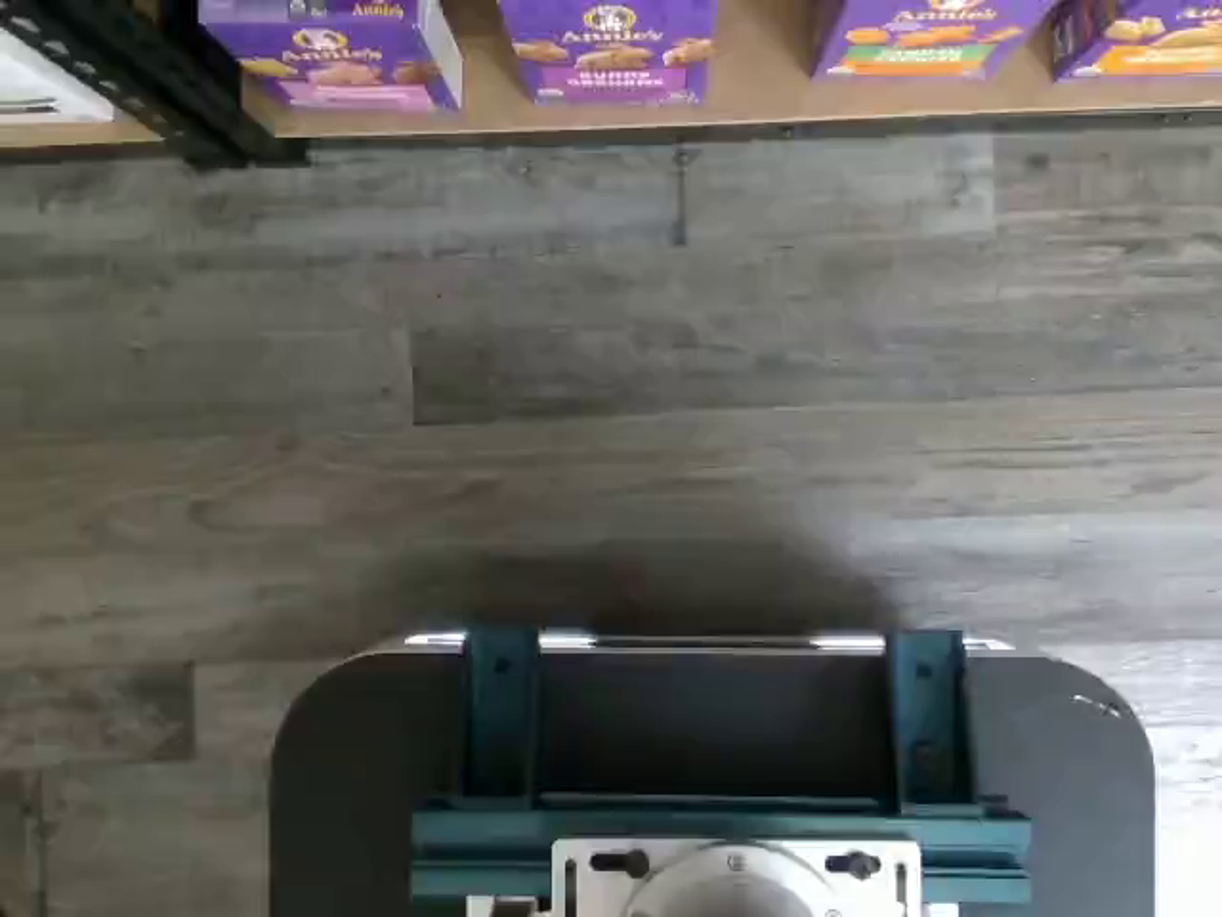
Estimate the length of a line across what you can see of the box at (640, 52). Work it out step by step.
True size ≈ 13.8 cm
Endpoints: (516, 52), (713, 52)
Apparent size = 713 − 516 = 197 px
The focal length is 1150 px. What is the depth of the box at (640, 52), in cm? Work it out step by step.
Depth = focal length × true size ÷ apparent size = 1150 × 13.8 ÷ 197 = 80.6 cm
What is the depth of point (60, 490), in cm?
100.1
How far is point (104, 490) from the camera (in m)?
1.001
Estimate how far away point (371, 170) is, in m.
0.999
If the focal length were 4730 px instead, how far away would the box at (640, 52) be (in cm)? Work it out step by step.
Depth = focal length × true size ÷ apparent size = 4730 × 13.8 ÷ 197 = 331.3 cm
